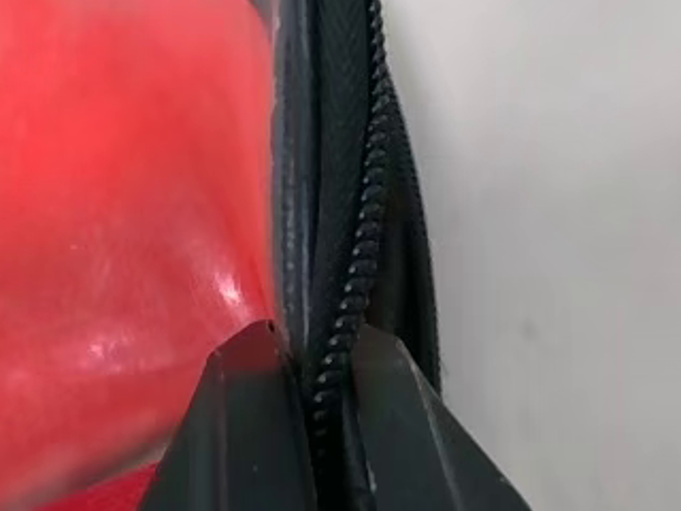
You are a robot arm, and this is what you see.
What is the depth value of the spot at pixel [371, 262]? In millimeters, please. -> 84 millimeters.
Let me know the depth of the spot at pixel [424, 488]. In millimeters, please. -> 68 millimeters.
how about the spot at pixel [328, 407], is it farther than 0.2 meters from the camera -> No.
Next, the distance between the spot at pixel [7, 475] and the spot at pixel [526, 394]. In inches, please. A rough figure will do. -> 3 inches.
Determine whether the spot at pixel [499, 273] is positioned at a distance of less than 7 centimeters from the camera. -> No.
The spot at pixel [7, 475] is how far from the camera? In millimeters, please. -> 119 millimeters.
